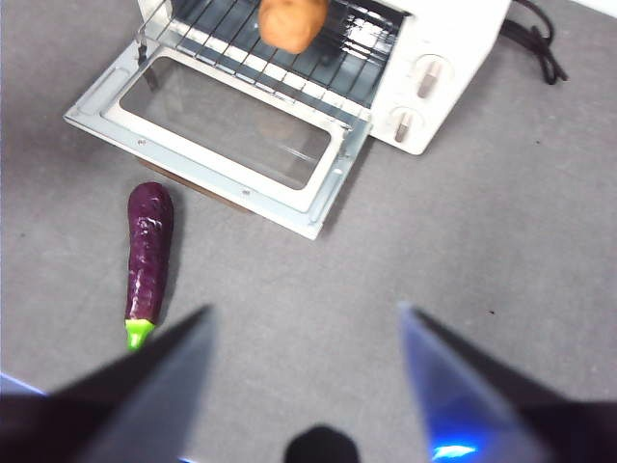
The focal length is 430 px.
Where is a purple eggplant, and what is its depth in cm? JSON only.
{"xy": [150, 207], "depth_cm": 44.1}
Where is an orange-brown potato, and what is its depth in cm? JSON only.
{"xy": [290, 23], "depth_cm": 42.2}
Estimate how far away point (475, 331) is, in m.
0.48
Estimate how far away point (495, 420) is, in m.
0.09
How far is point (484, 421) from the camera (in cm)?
9.2
